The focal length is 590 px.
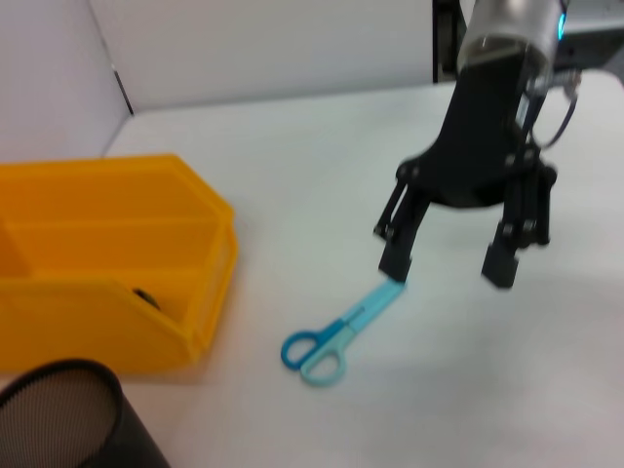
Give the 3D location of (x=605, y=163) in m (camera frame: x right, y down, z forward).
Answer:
(0.278, -0.068, 0.556)

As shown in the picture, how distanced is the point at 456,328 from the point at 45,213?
1.151ft

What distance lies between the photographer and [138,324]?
0.397 m

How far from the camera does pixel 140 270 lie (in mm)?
539

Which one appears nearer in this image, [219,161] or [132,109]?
[219,161]

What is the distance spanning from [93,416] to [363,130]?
16.54 inches

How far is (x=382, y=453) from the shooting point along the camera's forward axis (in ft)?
1.243

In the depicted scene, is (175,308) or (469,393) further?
(175,308)

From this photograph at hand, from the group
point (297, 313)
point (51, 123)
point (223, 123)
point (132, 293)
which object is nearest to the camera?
point (132, 293)

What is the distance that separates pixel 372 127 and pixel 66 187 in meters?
0.335

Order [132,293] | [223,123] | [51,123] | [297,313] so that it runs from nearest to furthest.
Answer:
[132,293] < [297,313] < [51,123] < [223,123]

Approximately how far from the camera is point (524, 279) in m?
0.468

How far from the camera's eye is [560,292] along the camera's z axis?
45.2 cm

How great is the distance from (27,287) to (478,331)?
0.310 metres

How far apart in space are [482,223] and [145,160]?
0.947 ft

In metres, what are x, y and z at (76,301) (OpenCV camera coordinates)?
(-0.148, 0.042, 0.388)

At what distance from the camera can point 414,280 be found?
19.06 inches

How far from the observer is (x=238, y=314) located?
19.24 inches

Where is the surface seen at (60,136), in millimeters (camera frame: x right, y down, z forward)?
(-261, -108, 640)

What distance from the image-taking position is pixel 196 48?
72.9 cm

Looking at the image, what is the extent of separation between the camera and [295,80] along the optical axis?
0.748 metres

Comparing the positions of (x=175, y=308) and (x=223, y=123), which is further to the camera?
(x=223, y=123)

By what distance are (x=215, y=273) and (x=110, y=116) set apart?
0.384 metres
